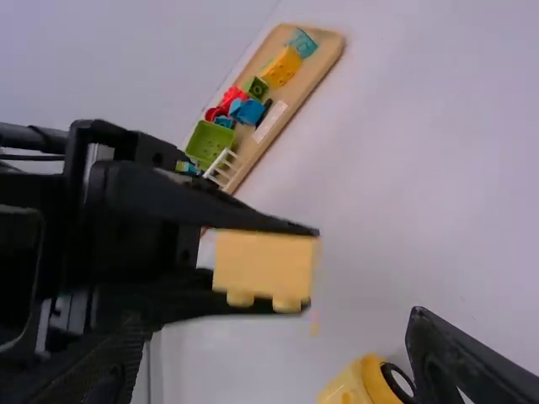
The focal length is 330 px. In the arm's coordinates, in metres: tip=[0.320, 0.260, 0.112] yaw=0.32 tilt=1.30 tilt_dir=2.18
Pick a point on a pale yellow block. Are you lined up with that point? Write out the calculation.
Pale yellow block: at (270, 265)
Going straight down, the gripper lands at: (476, 400)
Gap right in the image ≈ -0.001 m
Gap up in the image ≈ 0.020 m
Image right, in the arm's axes = (cos(yaw), sin(yaw)) = (cos(0.32), sin(0.32)) = (0.949, 0.315)
Image up, in the arm's axes = (-sin(yaw), cos(yaw)) = (-0.315, 0.949)
Move = gap right · image right + gap up · image up = -0.001 · (0.949, 0.315) + 0.020 · (-0.315, 0.949) = (-0.007, 0.019) m
New position = tip + move = (0.320, 0.260) + (-0.007, 0.019) = (0.313, 0.279) m
Distance to move = √((-0.007)² + 0.019²) = 0.02025 m
Lined up (within 0.02 m)? 0.02025 ≥ 0.02, so no
